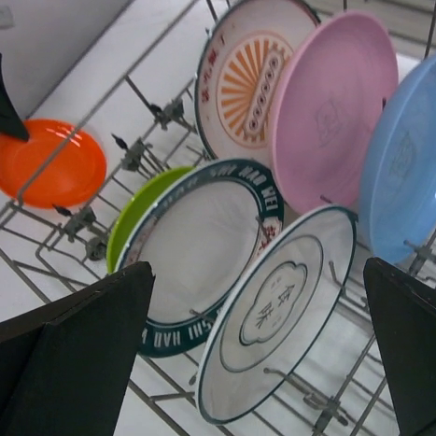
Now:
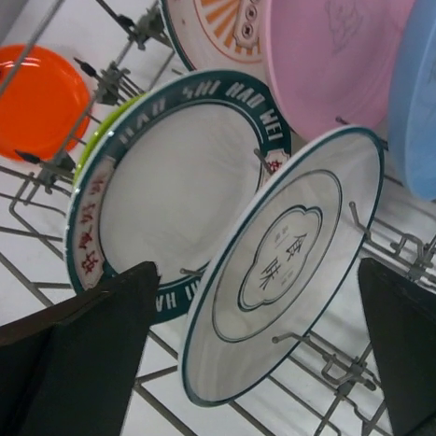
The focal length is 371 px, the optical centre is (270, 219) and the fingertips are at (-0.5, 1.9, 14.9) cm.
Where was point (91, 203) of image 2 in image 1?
[135, 249]
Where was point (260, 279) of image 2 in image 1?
[256, 319]
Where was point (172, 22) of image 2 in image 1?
[200, 118]
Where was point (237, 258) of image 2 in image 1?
[244, 298]
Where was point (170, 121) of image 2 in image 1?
[197, 193]
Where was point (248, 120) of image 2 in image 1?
[252, 194]
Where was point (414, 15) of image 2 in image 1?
[381, 121]
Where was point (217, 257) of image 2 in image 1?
[232, 294]
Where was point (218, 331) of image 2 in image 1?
[222, 360]
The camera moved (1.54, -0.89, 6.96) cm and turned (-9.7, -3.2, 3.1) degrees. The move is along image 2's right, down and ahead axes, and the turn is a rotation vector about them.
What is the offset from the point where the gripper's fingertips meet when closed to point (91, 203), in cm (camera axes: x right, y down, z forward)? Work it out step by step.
Match in image 1: (135, 249)
Lens distortion: small
With the camera's turn undone = (135, 249) rotated by (9.7, 3.2, -3.1) degrees = (158, 193)
Parallax in x = 158 - 91 = 67 px
Pixels from centre = 158 - 270 = -112 px
Depth = (focal length × move right - pixels from centre × move ahead) / parallax = (371 × 1.54 - (-112) × 6.96) / 67 = (571.34 - (-779.52)) / 67 = 1350.86 / 67 = 20.2 cm
Right of the camera = (x - centre x) × depth / focal length = (91 - 270) × 20.2 / 371 = -9.7 cm
Down from the camera = (y - centre y) × depth / focal length = (203 - 219) × 20.2 / 371 = -0.9 cm
From the fingertips = (right, down, depth) - fingertips = (-9.7, -0.9, 20.2) - (-0.5, 1.9, 14.9) = (-9.2, -2.8, 5.3) cm
Would the fingertips close on that exact spot? no
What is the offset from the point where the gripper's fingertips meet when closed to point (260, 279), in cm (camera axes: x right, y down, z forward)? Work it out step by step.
Match in image 1: (256, 319)
Lens distortion: small
With the camera's turn undone = (256, 319) rotated by (9.7, 3.2, -3.1) degrees = (280, 254)
Parallax in y = 254 - 279 = -25 px
Pixels from centre = 254 - 219 = 35 px
Depth = (focal length × move down - pixels from centre × move ahead) / parallax = (371 × (-0.89) - 35 × 6.96) / (-25) = (-330.19 - 243.6) / (-25) = -573.79 / (-25) = 23.0 cm
Right of the camera = (x - centre x) × depth / focal length = (260 - 270) × 23.0 / 371 = -0.6 cm
Down from the camera = (y - centre y) × depth / focal length = (279 - 219) × 23.0 / 371 = 3.7 cm
From the fingertips = (right, down, depth) - fingertips = (-0.6, 3.7, 23.0) - (-0.5, 1.9, 14.9) = (-0.1, 1.8, 8.1) cm
Would the fingertips close on that exact spot? no
